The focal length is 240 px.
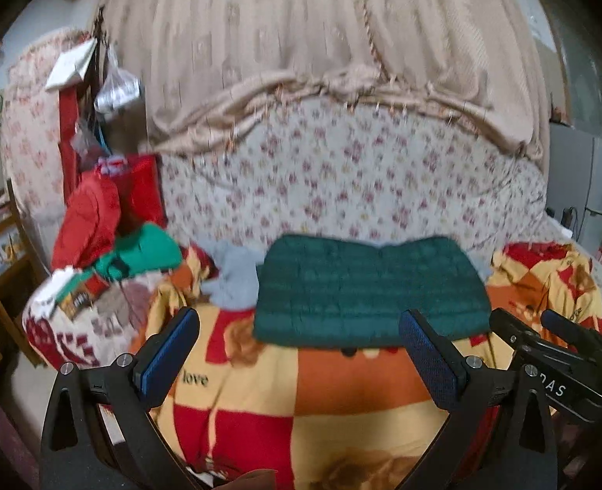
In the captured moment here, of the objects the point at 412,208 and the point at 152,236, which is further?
the point at 412,208

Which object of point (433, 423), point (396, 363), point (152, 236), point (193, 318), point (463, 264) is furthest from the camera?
point (152, 236)

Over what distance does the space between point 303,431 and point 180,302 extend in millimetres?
351

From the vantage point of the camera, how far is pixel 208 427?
0.829ft

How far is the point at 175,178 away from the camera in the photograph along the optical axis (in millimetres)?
747

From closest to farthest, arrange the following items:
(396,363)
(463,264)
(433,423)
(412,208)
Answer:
(433,423) → (396,363) → (463,264) → (412,208)

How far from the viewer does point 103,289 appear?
0.390m

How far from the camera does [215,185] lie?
0.748 metres

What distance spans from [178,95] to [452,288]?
46.98 inches

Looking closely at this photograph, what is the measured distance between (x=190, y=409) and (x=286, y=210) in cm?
57.1

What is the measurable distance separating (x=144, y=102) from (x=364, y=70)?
3.086ft

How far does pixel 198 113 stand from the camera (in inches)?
28.09

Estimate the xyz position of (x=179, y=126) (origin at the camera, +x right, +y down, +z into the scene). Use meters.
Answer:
(-0.487, -0.480, 0.793)

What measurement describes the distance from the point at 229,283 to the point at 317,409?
37.7 cm

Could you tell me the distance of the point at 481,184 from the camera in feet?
2.118

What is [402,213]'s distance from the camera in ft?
2.173

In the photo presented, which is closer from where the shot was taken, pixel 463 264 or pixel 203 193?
pixel 463 264

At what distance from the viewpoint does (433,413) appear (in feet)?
0.815

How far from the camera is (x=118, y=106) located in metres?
0.700

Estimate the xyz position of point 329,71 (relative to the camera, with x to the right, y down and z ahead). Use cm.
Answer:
(11.6, -70.2, 78.6)

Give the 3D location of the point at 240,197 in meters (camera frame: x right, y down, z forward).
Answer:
(-0.191, -0.150, 0.736)

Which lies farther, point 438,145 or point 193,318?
point 438,145

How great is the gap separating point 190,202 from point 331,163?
0.475 m
